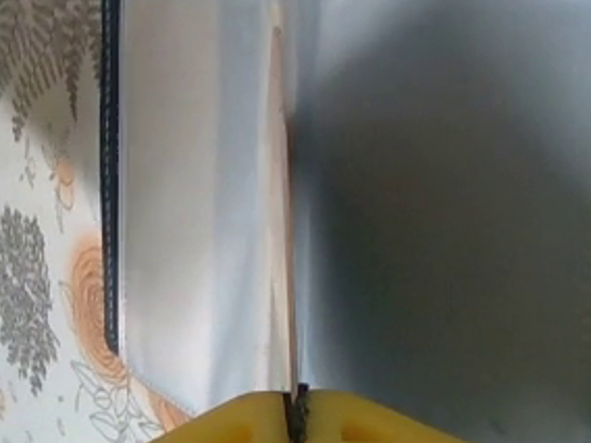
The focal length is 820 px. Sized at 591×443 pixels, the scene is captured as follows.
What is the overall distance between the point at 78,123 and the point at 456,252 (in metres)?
0.144

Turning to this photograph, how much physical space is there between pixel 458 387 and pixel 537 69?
4.7cm

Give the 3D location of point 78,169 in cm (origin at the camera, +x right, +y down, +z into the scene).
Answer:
(-6.2, -1.5, 23.3)

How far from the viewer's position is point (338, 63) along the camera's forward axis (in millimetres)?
132

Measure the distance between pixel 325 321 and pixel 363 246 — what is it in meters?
0.018

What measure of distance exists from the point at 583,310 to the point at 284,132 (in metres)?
0.060

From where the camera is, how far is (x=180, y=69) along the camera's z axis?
167mm

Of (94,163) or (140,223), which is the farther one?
(94,163)

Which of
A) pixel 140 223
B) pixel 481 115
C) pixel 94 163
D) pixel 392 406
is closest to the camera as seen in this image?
pixel 481 115

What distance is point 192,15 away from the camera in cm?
16.1

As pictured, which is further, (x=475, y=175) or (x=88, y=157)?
(x=88, y=157)

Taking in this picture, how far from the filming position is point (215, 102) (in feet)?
0.519

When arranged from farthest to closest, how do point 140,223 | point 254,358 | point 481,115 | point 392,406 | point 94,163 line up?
point 94,163 → point 140,223 → point 254,358 → point 392,406 → point 481,115

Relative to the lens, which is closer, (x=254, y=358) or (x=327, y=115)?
(x=327, y=115)

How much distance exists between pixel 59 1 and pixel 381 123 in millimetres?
139

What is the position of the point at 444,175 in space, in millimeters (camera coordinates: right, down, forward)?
(21, -7, 117)

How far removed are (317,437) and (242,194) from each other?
0.261 feet

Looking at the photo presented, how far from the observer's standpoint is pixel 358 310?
13.5 centimetres

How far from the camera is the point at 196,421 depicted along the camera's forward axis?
0.278 ft

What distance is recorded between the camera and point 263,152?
0.148 m

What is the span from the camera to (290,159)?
14.3 cm

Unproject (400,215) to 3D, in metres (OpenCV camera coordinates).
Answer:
(0.016, -0.001, 0.125)

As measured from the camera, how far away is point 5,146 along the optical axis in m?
0.273
